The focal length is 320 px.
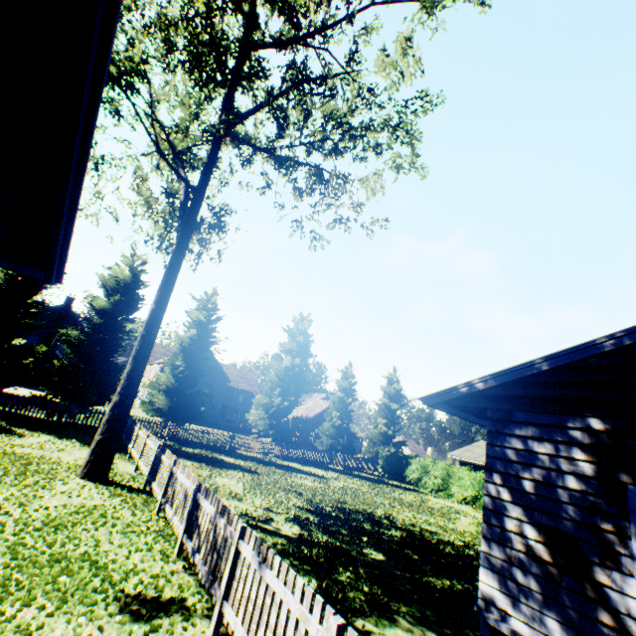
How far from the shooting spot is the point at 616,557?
14.8 ft

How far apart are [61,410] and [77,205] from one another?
19.9 m

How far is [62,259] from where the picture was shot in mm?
4715

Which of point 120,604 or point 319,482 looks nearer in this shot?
point 120,604

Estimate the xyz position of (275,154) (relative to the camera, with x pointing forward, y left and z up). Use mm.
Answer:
(13320, 1769, 6847)

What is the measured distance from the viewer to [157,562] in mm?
6246

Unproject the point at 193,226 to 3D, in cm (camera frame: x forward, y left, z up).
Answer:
(1264, 496, 365)

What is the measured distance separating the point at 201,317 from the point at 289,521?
18650 mm

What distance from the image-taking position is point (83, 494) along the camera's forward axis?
29.1 feet

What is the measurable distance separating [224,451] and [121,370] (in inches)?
366

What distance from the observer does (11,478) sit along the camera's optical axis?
866cm

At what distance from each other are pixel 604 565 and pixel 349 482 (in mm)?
19673

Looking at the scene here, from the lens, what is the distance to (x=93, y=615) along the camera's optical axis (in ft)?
14.7

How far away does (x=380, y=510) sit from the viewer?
1598cm

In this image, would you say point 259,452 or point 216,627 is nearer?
point 216,627

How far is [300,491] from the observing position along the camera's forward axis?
15.9 metres

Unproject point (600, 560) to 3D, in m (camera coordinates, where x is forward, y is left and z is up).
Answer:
(4.61, -4.10, -3.52)

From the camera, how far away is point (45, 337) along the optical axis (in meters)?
41.4

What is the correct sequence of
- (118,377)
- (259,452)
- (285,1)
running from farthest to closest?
(259,452)
(118,377)
(285,1)

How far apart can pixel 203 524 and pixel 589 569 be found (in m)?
6.53

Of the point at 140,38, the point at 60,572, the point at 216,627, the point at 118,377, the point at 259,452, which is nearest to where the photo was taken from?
the point at 216,627

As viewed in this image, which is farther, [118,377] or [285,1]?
[118,377]

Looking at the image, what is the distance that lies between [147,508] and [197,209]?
10.3 m
